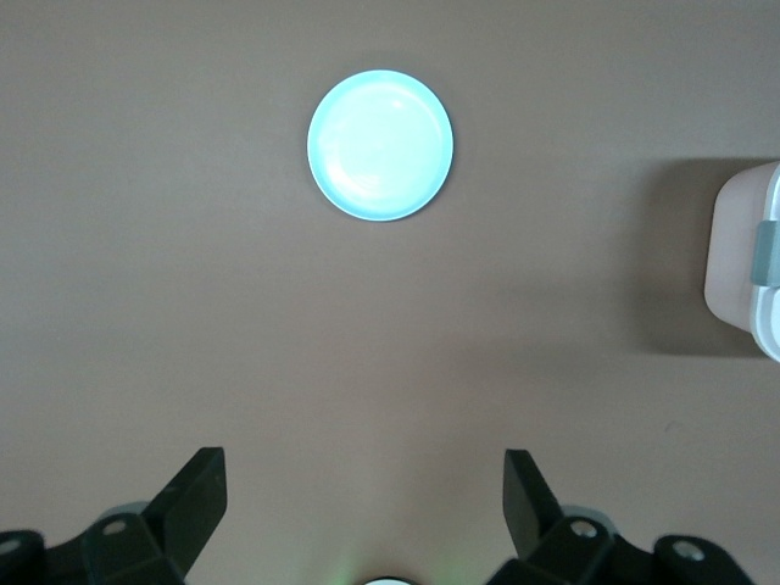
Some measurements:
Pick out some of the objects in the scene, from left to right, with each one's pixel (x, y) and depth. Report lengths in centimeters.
- light blue plate: [380, 144]; 61.0 cm
- white plastic container: [742, 282]; 52.2 cm

